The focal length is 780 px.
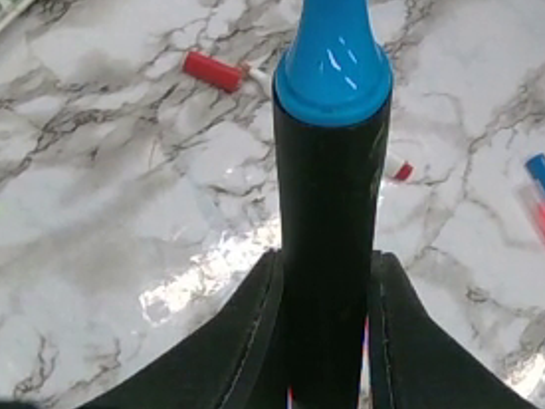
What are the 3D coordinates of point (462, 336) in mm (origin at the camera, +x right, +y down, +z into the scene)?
(104, 72, 416)

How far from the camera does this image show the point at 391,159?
43.0 centimetres

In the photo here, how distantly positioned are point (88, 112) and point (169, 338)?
0.121 metres

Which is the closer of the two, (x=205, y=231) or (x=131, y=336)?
(x=131, y=336)

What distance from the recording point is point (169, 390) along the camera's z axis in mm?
85

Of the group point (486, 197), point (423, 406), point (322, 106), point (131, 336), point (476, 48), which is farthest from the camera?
point (476, 48)

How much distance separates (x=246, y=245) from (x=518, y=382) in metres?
0.166

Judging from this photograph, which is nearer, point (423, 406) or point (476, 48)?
point (423, 406)

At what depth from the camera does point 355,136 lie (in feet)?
0.338

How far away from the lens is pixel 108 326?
1.220 feet

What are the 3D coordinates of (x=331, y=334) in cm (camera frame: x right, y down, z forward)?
(1.0, 2.2, 13.3)

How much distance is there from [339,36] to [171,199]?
0.306 meters

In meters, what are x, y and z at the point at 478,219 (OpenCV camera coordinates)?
(0.120, 0.009, 0.442)

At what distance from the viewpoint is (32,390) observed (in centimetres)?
35.6

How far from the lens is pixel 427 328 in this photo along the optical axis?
0.101 metres

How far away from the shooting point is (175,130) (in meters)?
0.412

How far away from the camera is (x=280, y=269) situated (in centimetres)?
13.2

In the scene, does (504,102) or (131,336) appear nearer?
(131,336)

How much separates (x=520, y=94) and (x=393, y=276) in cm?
39.0

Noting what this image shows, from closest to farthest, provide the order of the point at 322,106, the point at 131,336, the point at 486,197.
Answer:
the point at 322,106 → the point at 131,336 → the point at 486,197

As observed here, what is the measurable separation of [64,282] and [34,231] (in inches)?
1.11

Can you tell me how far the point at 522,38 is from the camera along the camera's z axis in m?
0.495
